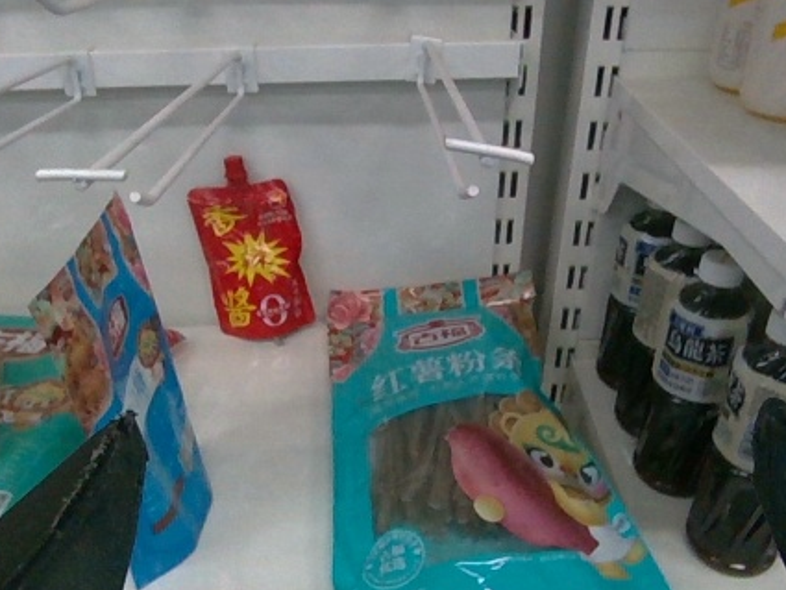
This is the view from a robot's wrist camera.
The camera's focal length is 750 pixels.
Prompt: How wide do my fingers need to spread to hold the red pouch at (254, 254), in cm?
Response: Close to 9.2 centimeters.

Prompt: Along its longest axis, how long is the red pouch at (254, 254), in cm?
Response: 17.7 centimeters.

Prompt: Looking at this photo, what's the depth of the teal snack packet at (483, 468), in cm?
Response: The depth is 49.6 centimeters.

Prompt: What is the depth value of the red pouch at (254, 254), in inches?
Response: Around 27.2 inches.

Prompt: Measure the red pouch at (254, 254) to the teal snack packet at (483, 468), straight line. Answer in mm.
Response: ~307 millimeters

